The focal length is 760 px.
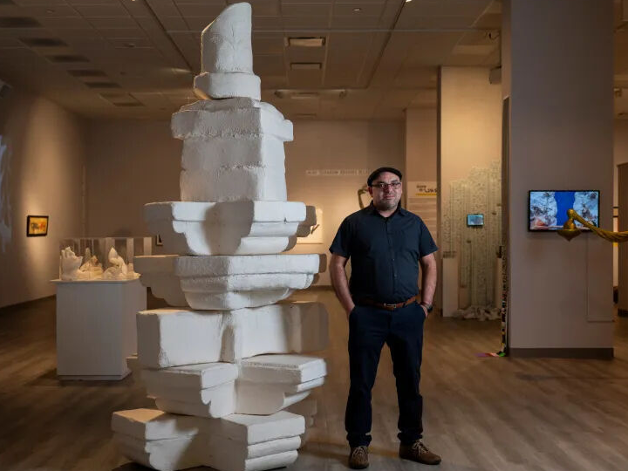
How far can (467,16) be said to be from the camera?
32.2ft

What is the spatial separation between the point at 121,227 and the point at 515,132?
12483 mm

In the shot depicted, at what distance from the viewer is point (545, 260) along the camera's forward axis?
8.58 meters

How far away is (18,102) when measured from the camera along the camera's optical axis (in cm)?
1437

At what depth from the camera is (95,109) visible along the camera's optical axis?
1715cm

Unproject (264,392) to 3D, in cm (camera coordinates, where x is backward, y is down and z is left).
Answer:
(-452, 94, 29)

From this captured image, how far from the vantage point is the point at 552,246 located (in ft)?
28.1

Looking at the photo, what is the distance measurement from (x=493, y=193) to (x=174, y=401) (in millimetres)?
8981

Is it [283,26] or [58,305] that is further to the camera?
[283,26]

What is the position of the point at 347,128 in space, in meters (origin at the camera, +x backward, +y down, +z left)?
(-18.77, -2.63, -0.82)

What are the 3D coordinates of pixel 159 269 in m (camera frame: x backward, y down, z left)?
(-4.70, 0.21, 0.96)

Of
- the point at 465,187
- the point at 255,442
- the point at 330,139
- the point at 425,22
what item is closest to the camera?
the point at 255,442

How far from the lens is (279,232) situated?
182 inches

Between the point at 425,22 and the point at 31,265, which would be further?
the point at 31,265

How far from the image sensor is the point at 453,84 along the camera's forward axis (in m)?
12.5

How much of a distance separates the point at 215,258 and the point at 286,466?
1.29 metres

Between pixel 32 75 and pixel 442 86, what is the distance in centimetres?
717

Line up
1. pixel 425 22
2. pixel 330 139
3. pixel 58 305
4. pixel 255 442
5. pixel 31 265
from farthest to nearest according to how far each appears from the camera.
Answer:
pixel 330 139
pixel 31 265
pixel 425 22
pixel 58 305
pixel 255 442

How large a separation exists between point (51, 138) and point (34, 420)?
11.7 metres

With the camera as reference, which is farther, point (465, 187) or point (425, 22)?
point (465, 187)

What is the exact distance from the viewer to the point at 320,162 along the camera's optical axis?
18749 millimetres

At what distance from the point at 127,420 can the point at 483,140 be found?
922 centimetres

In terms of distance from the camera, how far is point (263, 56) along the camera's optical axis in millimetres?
11901
